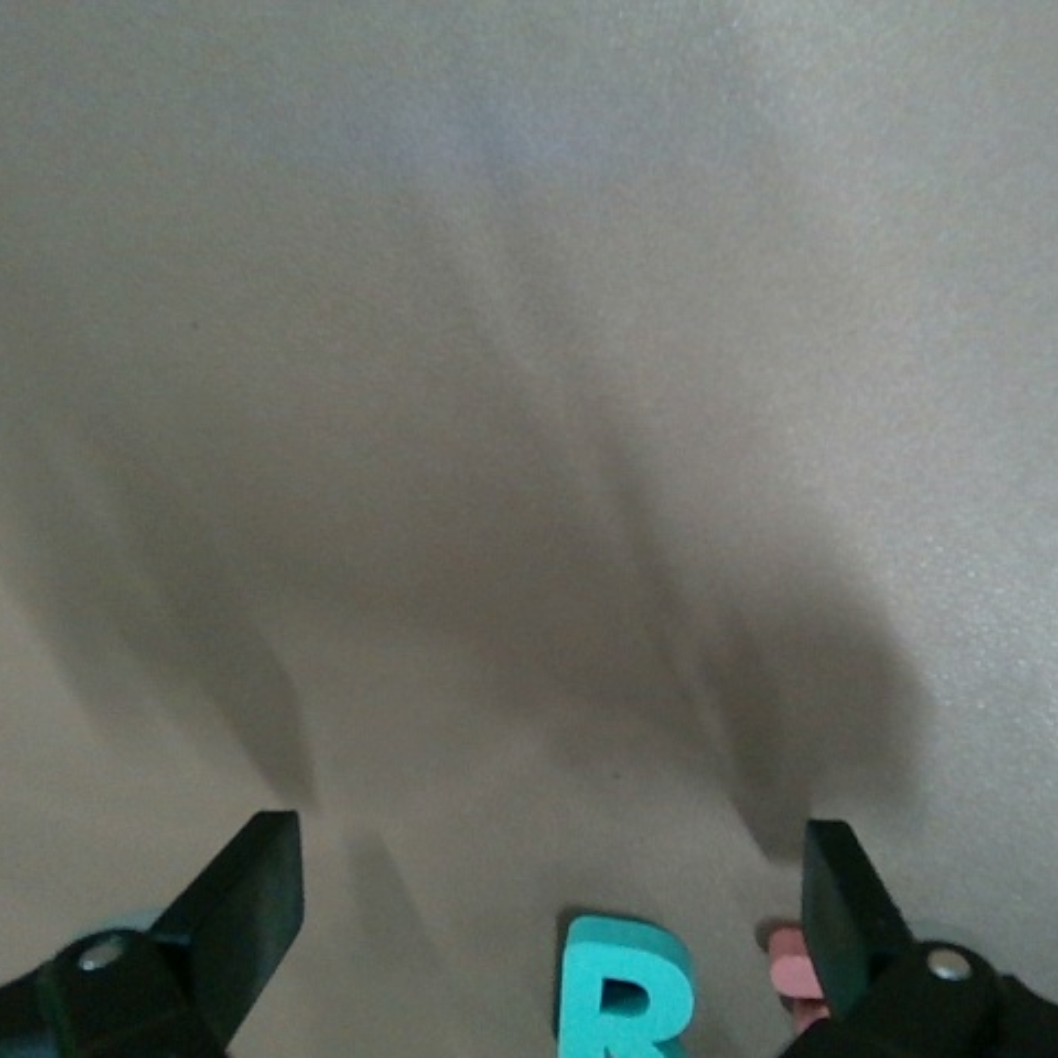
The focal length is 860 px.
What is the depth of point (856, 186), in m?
0.131
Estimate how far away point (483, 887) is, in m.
0.167
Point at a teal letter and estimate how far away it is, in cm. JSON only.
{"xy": [629, 981], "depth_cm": 16.8}
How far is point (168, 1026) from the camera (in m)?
0.085
